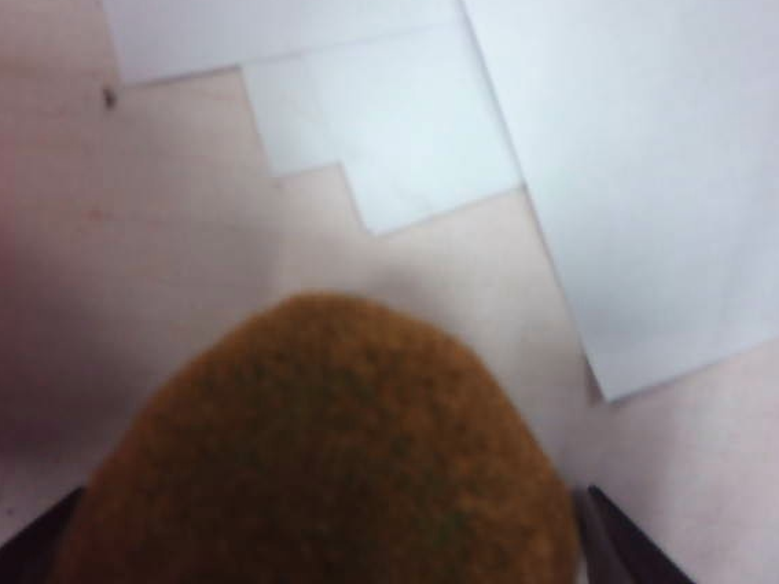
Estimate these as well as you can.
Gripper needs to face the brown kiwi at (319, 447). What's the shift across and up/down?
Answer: Aiming the tool tip at the brown kiwi at (319, 447) without moving forward requires 0.3 centimeters left and 0.7 centimeters up.
